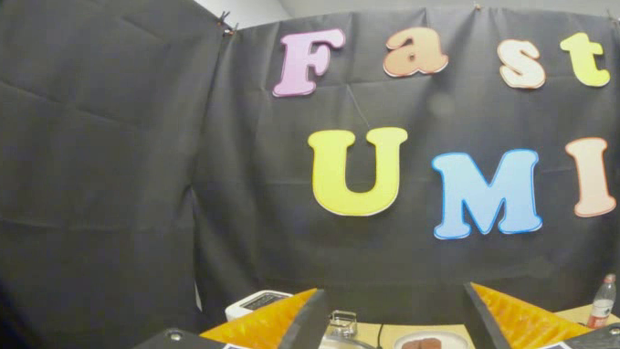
Q1. How far back from the point at 559,84 is the point at 309,5 along the optical axis?
A1. 161.3 centimetres

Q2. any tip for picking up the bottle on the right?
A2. Grip it gently around the body and keep it upright so it doesn't tip or get crushed.

Q3. Is the distance from the camera to the point at 444,133 greater than the distance to the red label at 602,303? Answer yes or no.
A3. yes

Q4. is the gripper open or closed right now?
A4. It's open, with a wide gap between the two fingers.

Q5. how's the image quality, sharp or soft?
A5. A bit soft and hazy

